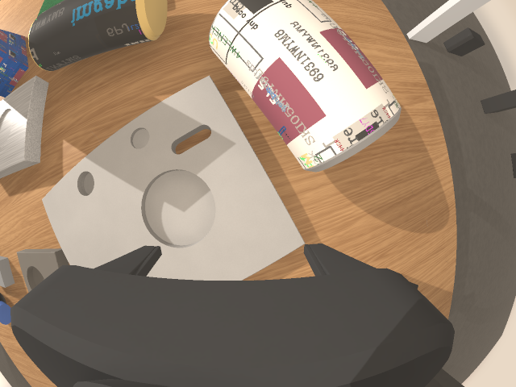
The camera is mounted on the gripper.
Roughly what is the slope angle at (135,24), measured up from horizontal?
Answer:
74°.
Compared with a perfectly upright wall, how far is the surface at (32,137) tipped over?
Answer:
0°.
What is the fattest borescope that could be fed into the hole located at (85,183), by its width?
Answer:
1.9 cm.
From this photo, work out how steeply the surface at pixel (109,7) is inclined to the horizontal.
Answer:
40°.
